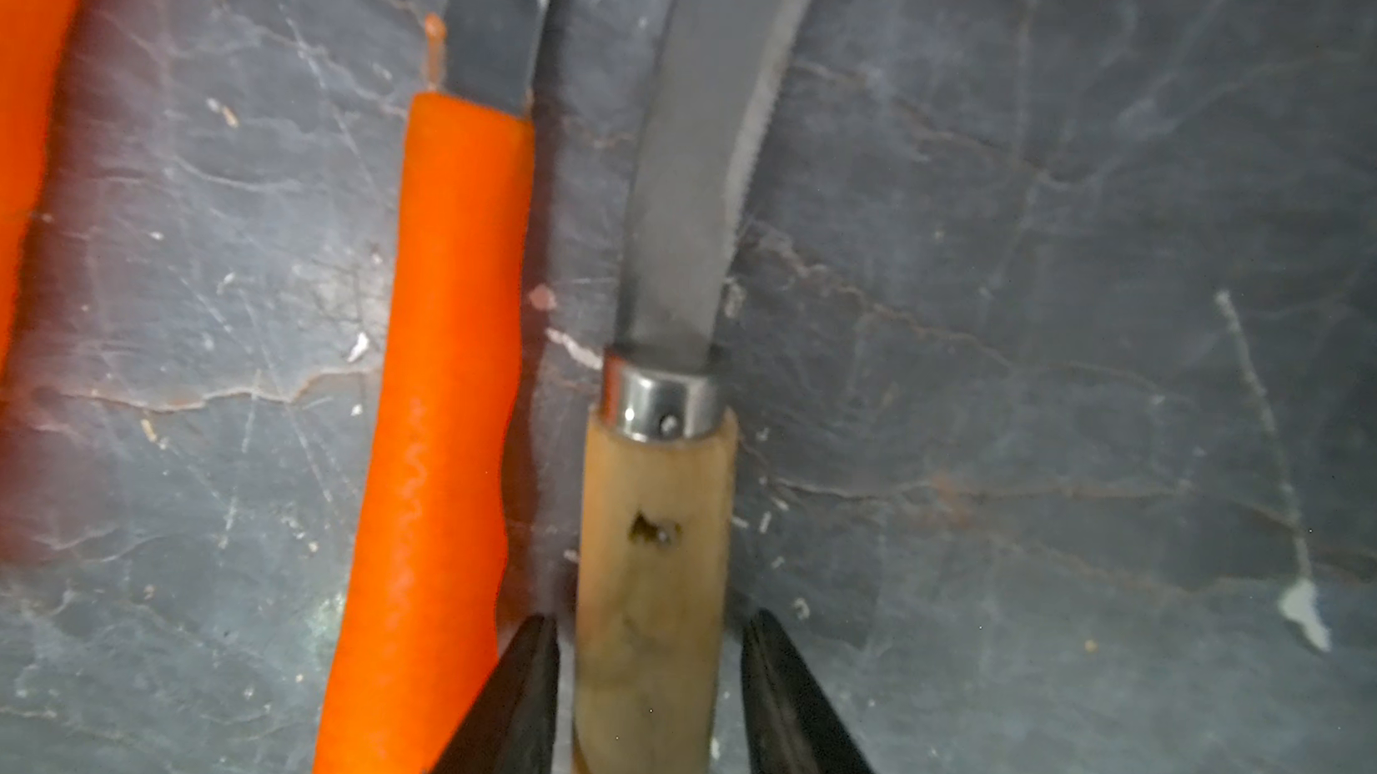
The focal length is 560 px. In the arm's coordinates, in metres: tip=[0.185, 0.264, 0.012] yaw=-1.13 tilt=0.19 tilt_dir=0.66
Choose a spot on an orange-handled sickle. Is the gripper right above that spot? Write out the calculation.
Orange-handled sickle: pixel (437, 433)
Where the gripper would land: (655, 645)
Gap right in the picture ~ -0.030 m
Gap up in the picture ~ 0.040 m
Picture right, in the arm's axes = (cos(yaw), sin(yaw)) = (cos(-1.13), sin(-1.13)) = (0.427, -0.904)
Picture up, in the arm's axes = (-sin(yaw), cos(yaw)) = (0.904, 0.427)
Move = gap right * picture right + gap up * picture up = -0.030 * (0.427, -0.904) + 0.040 * (0.904, 0.427) = (0.023, 0.044) m
Target = tip + move = (0.185, 0.264) + (0.023, 0.044) = (0.208, 0.308) m
Distance to move = sqrt(0.023**2 + 0.044**2) = 0.050 m
Lined up (within 0.02 m)? 0.050 >= 0.02, so no
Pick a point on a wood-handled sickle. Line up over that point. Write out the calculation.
Wood-handled sickle: pixel (654, 519)
Where the gripper would land: (655, 645)
Gap right in the picture ~ 0.001 m
Gap up in the picture ~ 0.034 m
Picture right, in the arm's axes = (cos(yaw), sin(yaw)) = (cos(-1.13), sin(-1.13)) = (0.427, -0.904)
Picture up, in the arm's axes = (-sin(yaw), cos(yaw)) = (0.904, 0.427)
Move = gap right * picture right + gap up * picture up = 0.001 * (0.427, -0.904) + 0.034 * (0.904, 0.427) = (0.031, 0.014) m
Target = tip + move = (0.185, 0.264) + (0.031, 0.014) = (0.216, 0.278) m
Distance to move = sqrt(0.031**2 + 0.014**2) = 0.034 m
Lined up before moving (within 0.02 m)? 0.034 >= 0.02, so no
